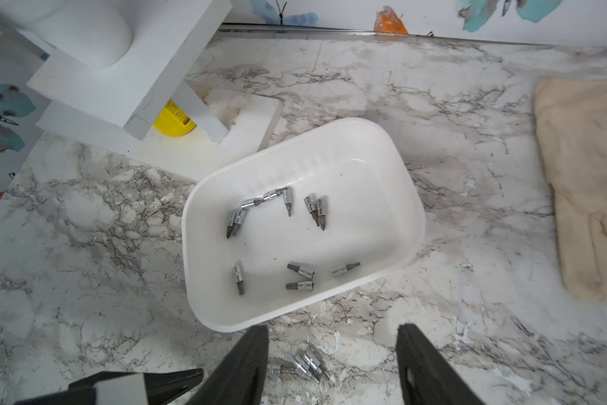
Operator: What forward advance puts the fingertips level with the cream glove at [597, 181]? (Unit: inches) No need to be exact.
Robot: The remaining forward travel before the fingers are even with the cream glove is 7 in.
Operator: What forward advance puts the fingertips level with the storage box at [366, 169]? (Unit: inches) No need to be exact.
Robot: The remaining forward travel before the fingers are even with the storage box is 9 in.
Operator: Should the TCP slide left or right to align with the cream glove?
Robot: The cream glove is positioned to the gripper's right.
